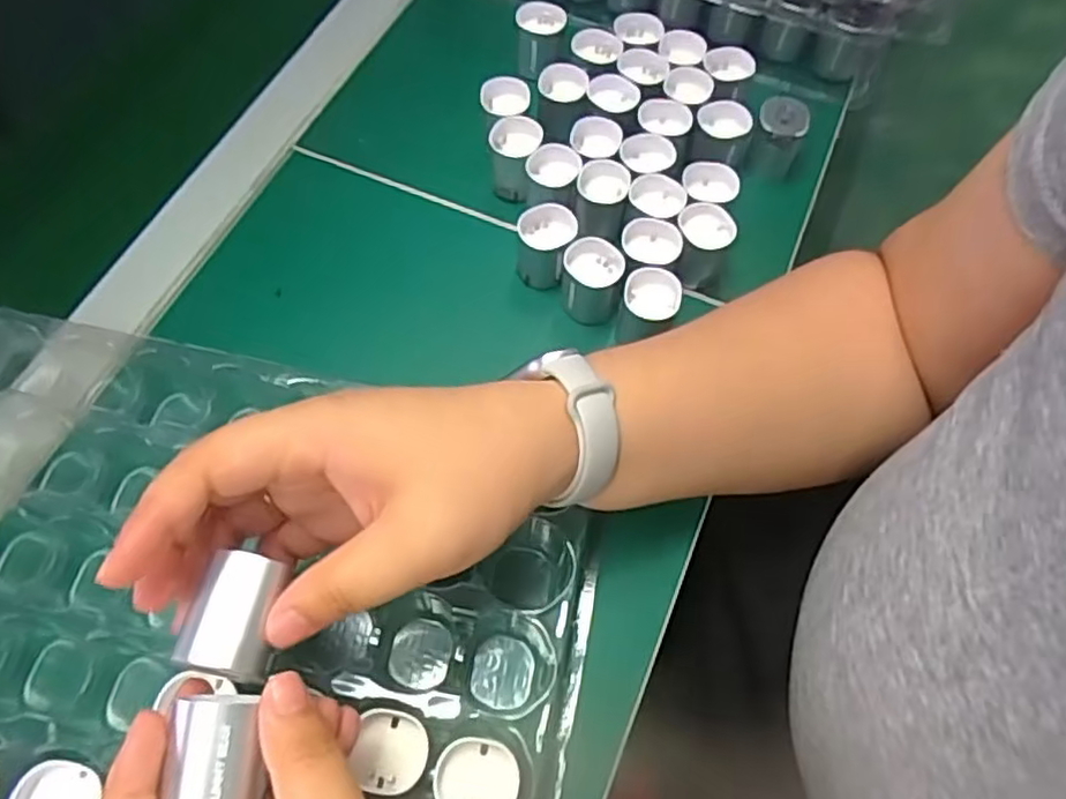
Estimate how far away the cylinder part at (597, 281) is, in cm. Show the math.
Edges: (593, 237), (593, 325)
Physical size ≈ 4.6 cm
Apparent size = 325 - 237 = 88 px
Focal length ≈ 750 px
Distance from the camera = focal length · physical size / apparent size = 750 · 4.6 / 88 = 39.2 cm
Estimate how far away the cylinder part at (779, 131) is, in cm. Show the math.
Edges: (789, 96), (772, 178)
Physical size ≈ 4.9 cm
Apparent size = √((789 - 772)² + (178 - 96)²) = 84 px
Distance from the camera = focal length · physical size / apparent size = 750 · 4.9 / 84 = 43.8 cm
